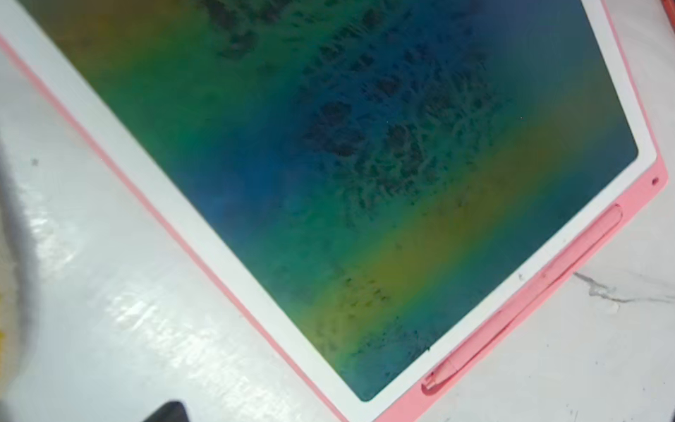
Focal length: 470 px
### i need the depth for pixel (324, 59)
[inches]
6.7 inches.

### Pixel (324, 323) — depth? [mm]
198 millimetres.

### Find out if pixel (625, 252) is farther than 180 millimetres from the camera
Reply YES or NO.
YES.

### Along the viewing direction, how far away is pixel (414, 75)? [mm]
177 millimetres.

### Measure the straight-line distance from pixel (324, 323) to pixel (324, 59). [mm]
96 millimetres.

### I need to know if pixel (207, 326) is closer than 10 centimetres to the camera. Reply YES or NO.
NO.

